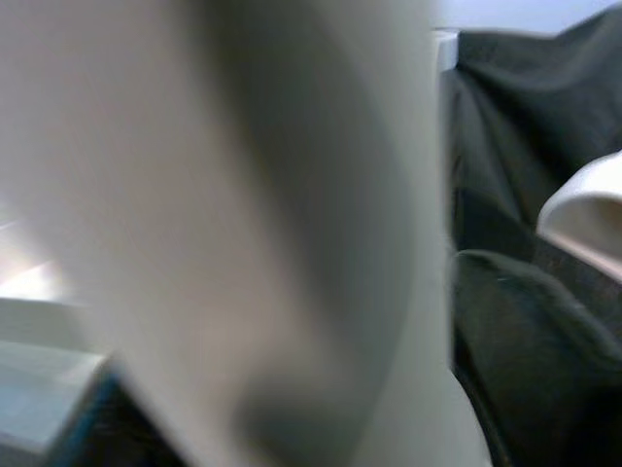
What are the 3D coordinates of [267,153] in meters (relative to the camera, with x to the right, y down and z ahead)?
(-0.013, -0.023, 0.118)

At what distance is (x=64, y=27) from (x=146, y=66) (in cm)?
3.7

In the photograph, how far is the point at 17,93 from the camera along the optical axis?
3.89 inches

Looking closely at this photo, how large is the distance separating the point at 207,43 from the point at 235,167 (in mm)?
48

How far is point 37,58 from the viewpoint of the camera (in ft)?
0.308

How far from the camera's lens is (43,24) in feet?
0.303

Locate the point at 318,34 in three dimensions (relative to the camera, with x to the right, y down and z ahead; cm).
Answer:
(0.1, -4.1, 8.4)

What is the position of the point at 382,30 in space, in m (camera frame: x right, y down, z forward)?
(0.020, -0.056, 0.112)

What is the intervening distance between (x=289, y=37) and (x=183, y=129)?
37mm

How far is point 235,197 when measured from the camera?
0.131m

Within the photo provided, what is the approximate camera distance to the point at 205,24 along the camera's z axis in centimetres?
7.3

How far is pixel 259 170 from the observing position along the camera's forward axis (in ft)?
0.412

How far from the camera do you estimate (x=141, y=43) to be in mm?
76

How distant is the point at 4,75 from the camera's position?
0.093 metres

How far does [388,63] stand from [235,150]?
0.052 metres

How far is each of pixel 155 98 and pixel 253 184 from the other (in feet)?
0.164

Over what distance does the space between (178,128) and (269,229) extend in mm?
49

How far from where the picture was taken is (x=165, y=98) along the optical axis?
83mm
